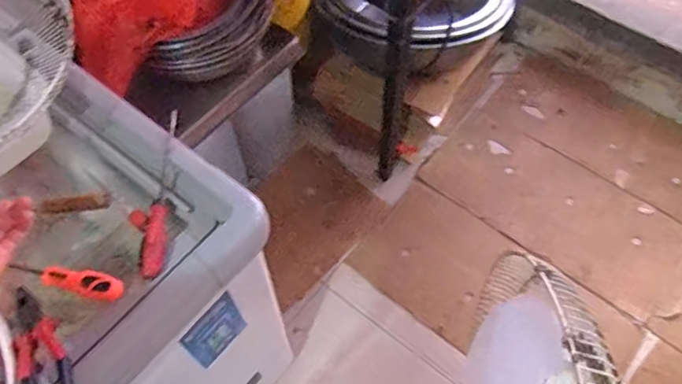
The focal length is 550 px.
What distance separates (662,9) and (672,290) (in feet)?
2.862

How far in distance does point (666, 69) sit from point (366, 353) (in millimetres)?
1271

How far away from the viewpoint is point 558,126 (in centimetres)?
177.8

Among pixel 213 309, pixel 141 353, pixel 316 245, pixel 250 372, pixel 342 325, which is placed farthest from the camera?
pixel 316 245

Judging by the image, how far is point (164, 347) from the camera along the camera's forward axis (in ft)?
2.377

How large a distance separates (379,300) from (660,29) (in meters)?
1.205

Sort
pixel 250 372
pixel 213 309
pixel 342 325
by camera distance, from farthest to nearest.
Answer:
1. pixel 342 325
2. pixel 250 372
3. pixel 213 309

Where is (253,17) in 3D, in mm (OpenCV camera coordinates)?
(-196, -390, 1228)

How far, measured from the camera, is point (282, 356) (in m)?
1.384

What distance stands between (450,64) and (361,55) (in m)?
0.276

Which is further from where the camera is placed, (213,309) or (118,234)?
(213,309)

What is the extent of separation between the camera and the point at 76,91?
2.688 feet

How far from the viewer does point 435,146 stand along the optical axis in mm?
1706

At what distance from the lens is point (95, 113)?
2.797 feet

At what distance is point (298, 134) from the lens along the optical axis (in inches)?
67.75

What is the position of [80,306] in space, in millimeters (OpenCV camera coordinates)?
(-394, 174, 832)

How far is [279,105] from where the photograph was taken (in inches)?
63.68

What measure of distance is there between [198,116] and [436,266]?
2.533 ft

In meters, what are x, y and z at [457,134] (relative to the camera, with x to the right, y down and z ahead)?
(0.368, -0.179, 1.727)

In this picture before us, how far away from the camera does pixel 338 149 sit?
1711 millimetres

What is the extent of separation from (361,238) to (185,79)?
663 millimetres

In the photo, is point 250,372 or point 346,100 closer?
point 250,372
